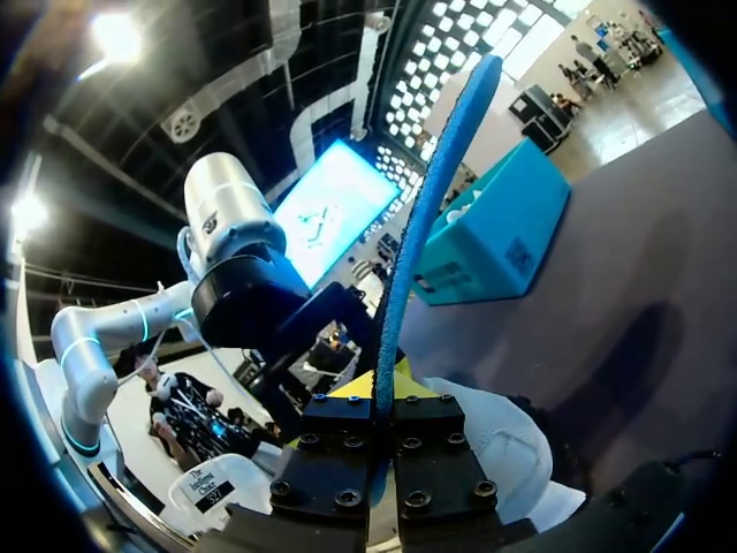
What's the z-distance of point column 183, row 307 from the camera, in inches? It's roughly 18.6 in from the lens.
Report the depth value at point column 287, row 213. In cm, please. 169.3 cm.
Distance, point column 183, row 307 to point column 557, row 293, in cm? Estimated: 77.1 cm.
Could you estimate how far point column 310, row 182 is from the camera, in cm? Depth: 162.3 cm.
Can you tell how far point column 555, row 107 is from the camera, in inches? About 122.2 in from the camera.
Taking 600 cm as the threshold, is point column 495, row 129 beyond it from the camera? no
